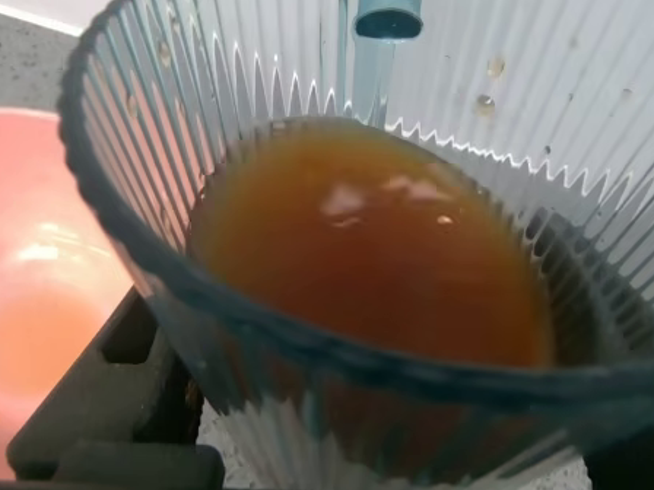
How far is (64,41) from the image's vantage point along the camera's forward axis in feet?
0.993

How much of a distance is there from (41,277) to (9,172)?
50mm

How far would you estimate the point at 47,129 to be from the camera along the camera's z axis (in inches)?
7.78

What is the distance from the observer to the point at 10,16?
0.300m

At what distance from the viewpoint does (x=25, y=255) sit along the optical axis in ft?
0.733

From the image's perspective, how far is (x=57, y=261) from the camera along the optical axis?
0.744ft

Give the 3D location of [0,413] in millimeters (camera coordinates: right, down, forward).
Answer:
(-135, 70, 198)

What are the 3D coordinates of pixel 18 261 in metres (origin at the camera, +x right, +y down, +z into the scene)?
(-0.143, 0.008, 0.222)

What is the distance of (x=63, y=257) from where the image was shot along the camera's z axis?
0.745 ft

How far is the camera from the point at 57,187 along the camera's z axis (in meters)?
0.217

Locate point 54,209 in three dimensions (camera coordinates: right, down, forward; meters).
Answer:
(-0.126, -0.017, 0.222)

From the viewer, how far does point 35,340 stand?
0.217 m

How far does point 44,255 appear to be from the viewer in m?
0.226

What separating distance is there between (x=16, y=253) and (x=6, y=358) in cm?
4.7

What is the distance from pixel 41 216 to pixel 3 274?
0.103 feet
